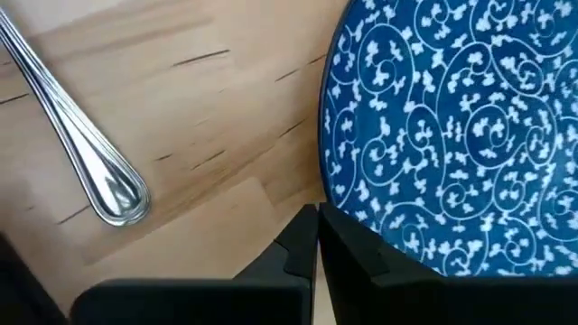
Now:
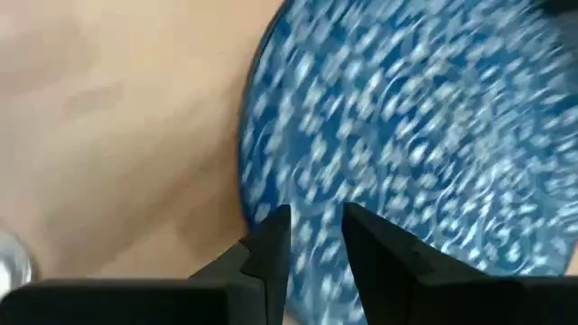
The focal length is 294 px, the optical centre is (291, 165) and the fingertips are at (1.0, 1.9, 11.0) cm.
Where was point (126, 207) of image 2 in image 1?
[212, 162]
